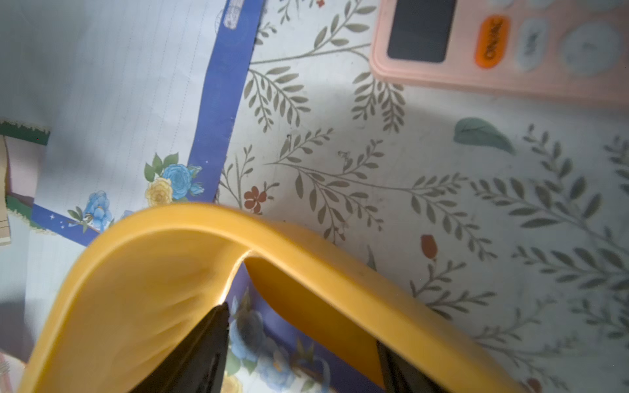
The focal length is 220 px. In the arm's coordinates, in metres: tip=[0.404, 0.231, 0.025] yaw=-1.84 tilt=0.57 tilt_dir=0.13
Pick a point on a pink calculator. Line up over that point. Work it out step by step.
Pink calculator: at (542, 48)
Going straight down, the gripper lands at: (313, 306)
Offset right in the image ~ 0.082 m
Offset up in the image ~ 0.094 m
Image right, in the arm's axes = (cos(yaw), sin(yaw)) = (cos(-1.84), sin(-1.84)) = (-0.266, -0.964)
Image up, in the arm's axes = (-sin(yaw), cos(yaw)) = (0.964, -0.266)
Move = offset right * image right + offset up * image up = 0.082 * (-0.266, -0.964) + 0.094 * (0.964, -0.266) = (0.069, -0.104) m
Target = tip + move = (0.404, 0.231) + (0.069, -0.104) = (0.473, 0.127) m
Length of the move = sqrt(0.069**2 + (-0.104)**2) = 0.125 m
Lined up before moving (within 0.02 m)? 0.125 >= 0.02, so no
